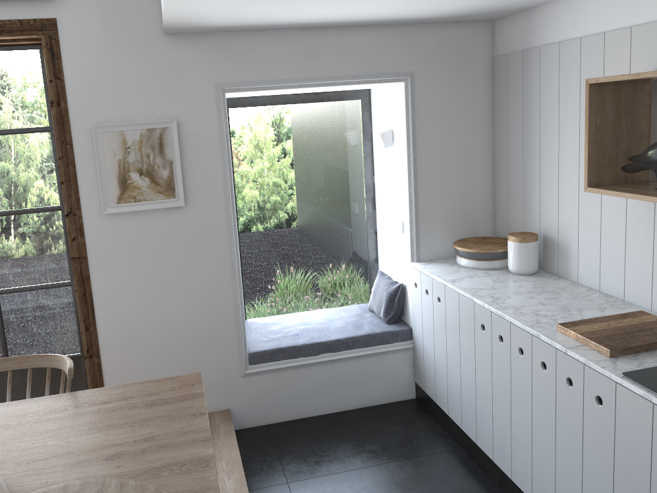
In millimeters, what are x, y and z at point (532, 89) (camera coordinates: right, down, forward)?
(1089, -842, 3162)

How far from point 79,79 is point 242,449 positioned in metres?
2.19

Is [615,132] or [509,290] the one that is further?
[509,290]

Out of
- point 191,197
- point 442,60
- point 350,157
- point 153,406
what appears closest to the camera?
point 153,406

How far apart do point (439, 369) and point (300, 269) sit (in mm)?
1189

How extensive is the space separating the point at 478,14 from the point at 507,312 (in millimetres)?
1627

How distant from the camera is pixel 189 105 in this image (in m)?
3.07

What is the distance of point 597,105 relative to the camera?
2.37 m

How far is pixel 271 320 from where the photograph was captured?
3.93 meters

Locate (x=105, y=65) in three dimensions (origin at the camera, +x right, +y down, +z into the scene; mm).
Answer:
(-1160, -937, 2911)

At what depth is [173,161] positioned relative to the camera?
3.08 metres

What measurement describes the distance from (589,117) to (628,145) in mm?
222

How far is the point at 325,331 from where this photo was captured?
146 inches

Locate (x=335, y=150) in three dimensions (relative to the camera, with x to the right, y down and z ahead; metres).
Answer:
(0.04, -0.65, 3.95)

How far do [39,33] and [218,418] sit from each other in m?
2.29

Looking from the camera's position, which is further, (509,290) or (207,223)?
(207,223)

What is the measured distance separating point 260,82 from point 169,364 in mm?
1676

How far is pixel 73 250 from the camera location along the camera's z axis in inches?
120

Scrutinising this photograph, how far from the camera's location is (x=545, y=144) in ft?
10.2

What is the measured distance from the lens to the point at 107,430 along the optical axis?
1811 mm

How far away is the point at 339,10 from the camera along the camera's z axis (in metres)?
2.71

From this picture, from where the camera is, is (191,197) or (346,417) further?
(346,417)

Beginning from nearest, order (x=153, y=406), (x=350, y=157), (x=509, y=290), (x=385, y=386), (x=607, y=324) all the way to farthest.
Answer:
(x=153, y=406) < (x=607, y=324) < (x=509, y=290) < (x=385, y=386) < (x=350, y=157)
